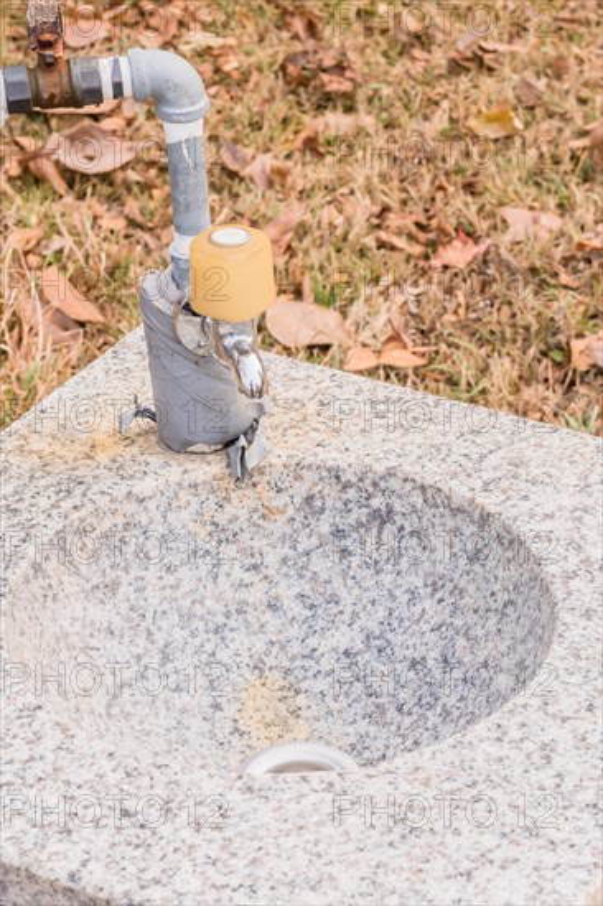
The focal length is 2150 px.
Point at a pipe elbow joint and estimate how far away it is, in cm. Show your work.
Position in the image: (168, 84)
Endpoints: (129, 51), (203, 116)
Span in the image = sqrt((203 - 129)**2 + (116 - 51)**2) = 98 px
Physical span ~ 6.1 cm
Distance from the camera = focal length * physical span / span in the image = 2150 * 6.1 / 98 = 133.8 cm
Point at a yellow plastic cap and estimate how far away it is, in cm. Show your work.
Position in the image: (231, 272)
Endpoints: (231, 224), (233, 322)
Span in the image = sqrt((233 - 231)**2 + (322 - 224)**2) = 98 px
Physical span ~ 6.0 cm
Distance from the camera = focal length * physical span / span in the image = 2150 * 6.0 / 98 = 131.6 cm
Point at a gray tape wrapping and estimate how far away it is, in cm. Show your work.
Position in the image: (196, 389)
Endpoints: (140, 287), (244, 475)
Span in the image = sqrt((244 - 140)**2 + (475 - 287)**2) = 215 px
Physical span ~ 14.5 cm
Distance from the camera = focal length * physical span / span in the image = 2150 * 14.5 / 215 = 145.0 cm
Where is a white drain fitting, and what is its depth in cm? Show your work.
Position in the image: (299, 760)
Endpoints: (243, 763), (353, 760)
Span in the image = sqrt((353 - 243)**2 + (763 - 760)**2) = 110 px
Physical span ~ 7.4 cm
Distance from the camera = focal length * physical span / span in the image = 2150 * 7.4 / 110 = 144.6 cm
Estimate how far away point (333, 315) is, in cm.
214.5
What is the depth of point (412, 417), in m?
1.53
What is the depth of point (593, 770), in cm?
124.8
